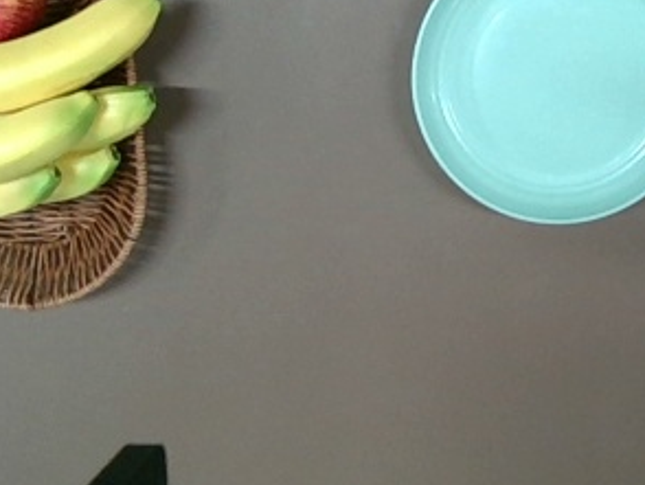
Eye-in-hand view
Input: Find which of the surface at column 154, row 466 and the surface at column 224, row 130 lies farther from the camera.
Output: The surface at column 224, row 130 is more distant.
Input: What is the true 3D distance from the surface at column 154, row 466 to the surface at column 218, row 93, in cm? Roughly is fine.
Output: approx 49 cm
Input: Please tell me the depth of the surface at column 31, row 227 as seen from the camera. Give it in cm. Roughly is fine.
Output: It's about 67 cm away.
